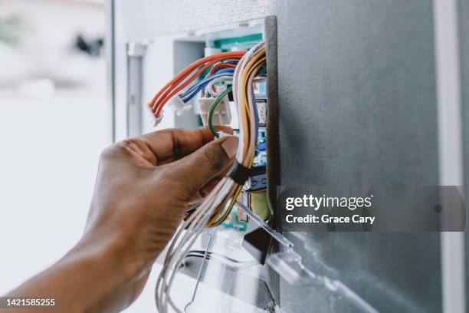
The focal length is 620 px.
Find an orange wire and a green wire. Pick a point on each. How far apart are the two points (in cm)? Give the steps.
Orange wire: at (187, 72), depth ≈ 47.5 cm
Green wire: at (214, 107), depth ≈ 46.1 cm
Difference across the image ≈ 3.5 cm
Depth difference = 47.5 − 46.1 = 1.4 cm
Straight-line distance = √(difference across the image² + depth difference²) = √(3.5² + 1.4²) = 3.8 cm
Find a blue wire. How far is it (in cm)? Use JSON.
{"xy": [204, 84], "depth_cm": 47.8}
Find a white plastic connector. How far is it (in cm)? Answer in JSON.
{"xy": [218, 113], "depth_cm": 47.7}
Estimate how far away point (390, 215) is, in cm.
38.8
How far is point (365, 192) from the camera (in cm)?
39.7
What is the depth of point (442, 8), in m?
0.36
